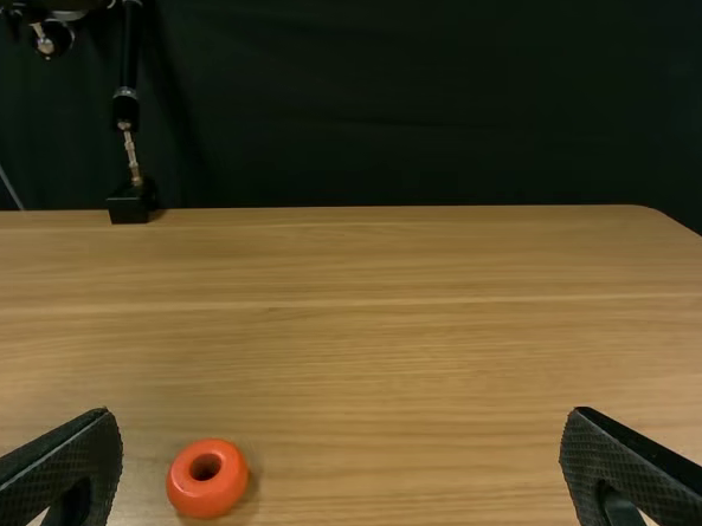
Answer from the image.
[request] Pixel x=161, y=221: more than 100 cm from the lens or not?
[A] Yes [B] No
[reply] [B] No
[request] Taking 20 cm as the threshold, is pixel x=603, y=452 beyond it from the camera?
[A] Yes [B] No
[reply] [B] No
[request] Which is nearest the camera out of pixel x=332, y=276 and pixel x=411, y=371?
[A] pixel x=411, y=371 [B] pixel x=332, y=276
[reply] [A] pixel x=411, y=371
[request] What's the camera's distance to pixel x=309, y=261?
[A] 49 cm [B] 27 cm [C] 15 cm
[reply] [A] 49 cm
